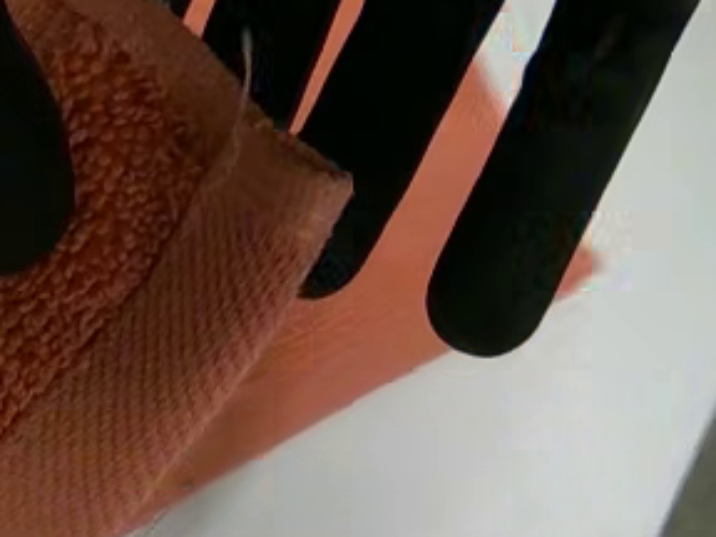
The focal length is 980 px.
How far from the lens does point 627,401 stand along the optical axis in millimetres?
360

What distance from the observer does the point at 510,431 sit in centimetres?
30.9

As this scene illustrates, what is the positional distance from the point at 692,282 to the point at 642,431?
0.091 meters

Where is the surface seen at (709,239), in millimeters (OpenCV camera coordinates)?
(147, -11, 449)

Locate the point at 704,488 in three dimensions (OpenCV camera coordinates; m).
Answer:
(0.296, 0.192, 0.899)

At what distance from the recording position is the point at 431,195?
0.321 meters

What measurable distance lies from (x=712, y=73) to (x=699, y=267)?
131 mm

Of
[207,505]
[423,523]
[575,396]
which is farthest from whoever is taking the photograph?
[575,396]

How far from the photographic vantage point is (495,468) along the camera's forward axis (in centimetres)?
29.8

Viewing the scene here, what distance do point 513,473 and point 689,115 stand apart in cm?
24.4

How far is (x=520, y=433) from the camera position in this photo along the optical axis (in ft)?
1.021

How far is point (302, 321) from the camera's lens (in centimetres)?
26.7

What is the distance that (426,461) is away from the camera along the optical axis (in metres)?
0.280

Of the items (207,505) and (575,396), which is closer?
(207,505)

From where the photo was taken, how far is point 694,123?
0.482m

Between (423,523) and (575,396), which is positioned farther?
(575,396)

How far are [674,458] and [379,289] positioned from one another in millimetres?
145
